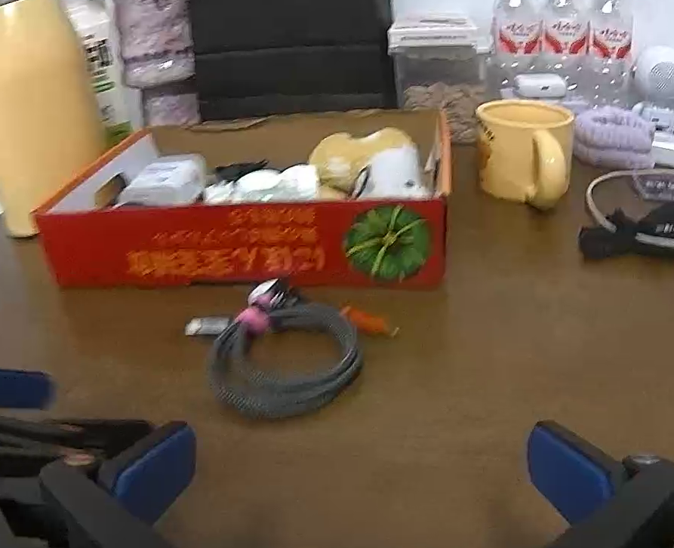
Behind pixel (x=42, y=344), at a greater camera distance, sits pixel (x=534, y=69), by 26.9 centimeters.
In camera coordinates, pixel (x=636, y=96) has a depth of 63.4 centimeters.
Comparing how far pixel (x=429, y=42) and pixel (x=599, y=323) are from the camera, the farther is pixel (x=429, y=42).
The actual distance between pixel (x=438, y=409) and pixel (x=534, y=69) is close to 52.0 centimeters.
Going straight from pixel (x=636, y=96) to pixel (x=42, y=344) covers 71.9 centimeters.
Pixel (x=429, y=42) lies at a distance from pixel (x=358, y=374) of about 40.6 centimeters.
In this image, the depth of pixel (x=358, y=374) is roughly 32.1 centimeters.
